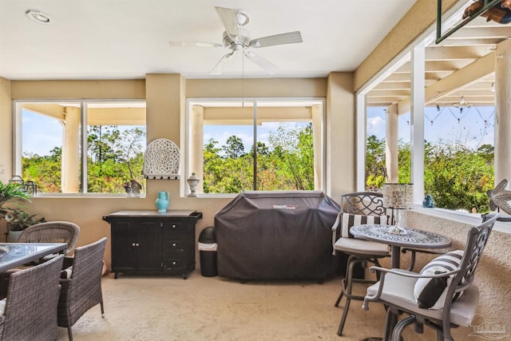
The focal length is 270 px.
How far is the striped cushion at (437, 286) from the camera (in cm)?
144.4
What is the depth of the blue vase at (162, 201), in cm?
387.1
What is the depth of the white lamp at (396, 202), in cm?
209.8
